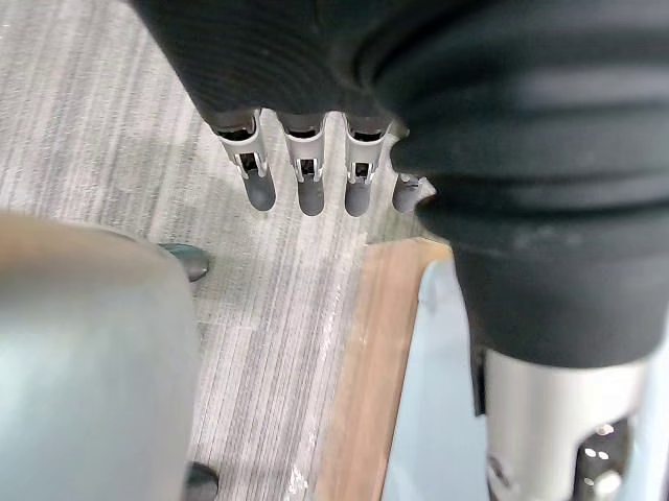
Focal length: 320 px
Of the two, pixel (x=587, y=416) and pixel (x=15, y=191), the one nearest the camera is pixel (x=587, y=416).
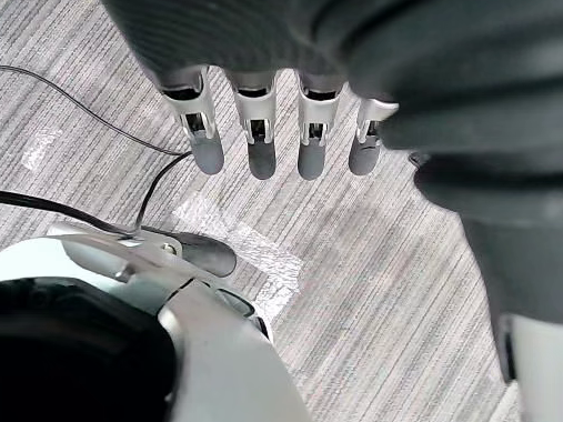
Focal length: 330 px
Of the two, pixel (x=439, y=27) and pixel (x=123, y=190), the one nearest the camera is pixel (x=439, y=27).
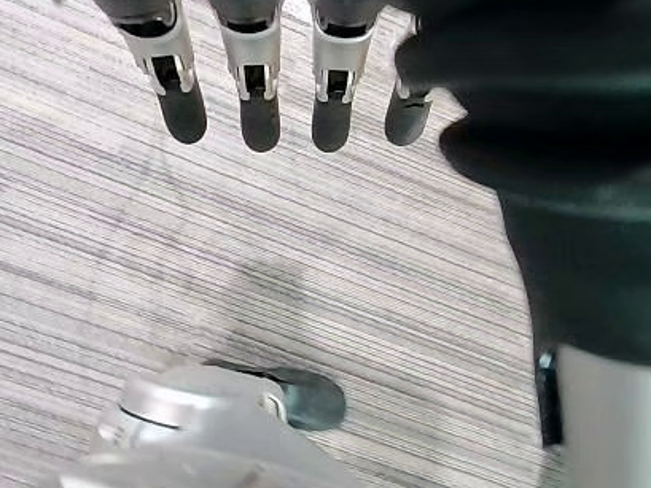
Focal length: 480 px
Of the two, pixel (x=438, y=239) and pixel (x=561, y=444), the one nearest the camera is pixel (x=561, y=444).
